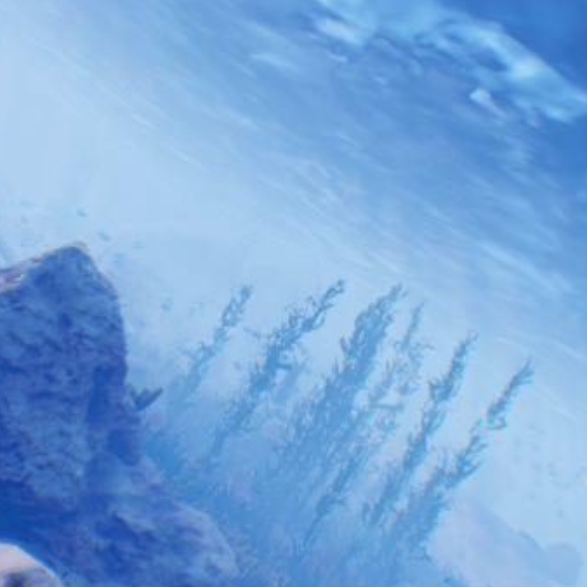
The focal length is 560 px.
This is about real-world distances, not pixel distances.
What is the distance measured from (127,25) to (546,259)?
19885 mm

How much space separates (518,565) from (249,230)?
45497mm

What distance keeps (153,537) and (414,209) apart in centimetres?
1803

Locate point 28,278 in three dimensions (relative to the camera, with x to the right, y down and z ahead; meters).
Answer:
(-3.91, -0.25, 8.14)

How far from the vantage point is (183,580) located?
902 centimetres

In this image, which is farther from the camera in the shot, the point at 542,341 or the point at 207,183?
the point at 207,183

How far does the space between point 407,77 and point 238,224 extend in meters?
53.8

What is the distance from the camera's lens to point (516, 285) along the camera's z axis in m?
25.3

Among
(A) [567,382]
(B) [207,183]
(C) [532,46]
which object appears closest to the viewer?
(C) [532,46]

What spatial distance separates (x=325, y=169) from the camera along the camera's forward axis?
25.9 m

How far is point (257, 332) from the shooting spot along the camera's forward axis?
23.0 meters

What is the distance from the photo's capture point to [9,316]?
7899 millimetres

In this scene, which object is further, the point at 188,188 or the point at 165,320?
the point at 188,188

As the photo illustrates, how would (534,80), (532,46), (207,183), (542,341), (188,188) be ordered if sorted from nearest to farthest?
(532,46), (534,80), (542,341), (207,183), (188,188)

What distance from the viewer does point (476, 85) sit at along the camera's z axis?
1292cm

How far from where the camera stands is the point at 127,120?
151ft

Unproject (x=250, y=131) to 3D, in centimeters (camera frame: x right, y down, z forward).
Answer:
(-216, -829, 2737)

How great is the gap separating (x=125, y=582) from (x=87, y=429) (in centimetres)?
232

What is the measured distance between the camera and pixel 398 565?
1575 cm

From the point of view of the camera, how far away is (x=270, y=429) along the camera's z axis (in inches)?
896

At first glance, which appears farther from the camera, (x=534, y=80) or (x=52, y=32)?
(x=52, y=32)

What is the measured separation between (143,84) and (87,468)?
27.4m

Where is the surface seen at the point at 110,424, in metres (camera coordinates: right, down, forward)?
(-3.13, 2.19, 9.67)
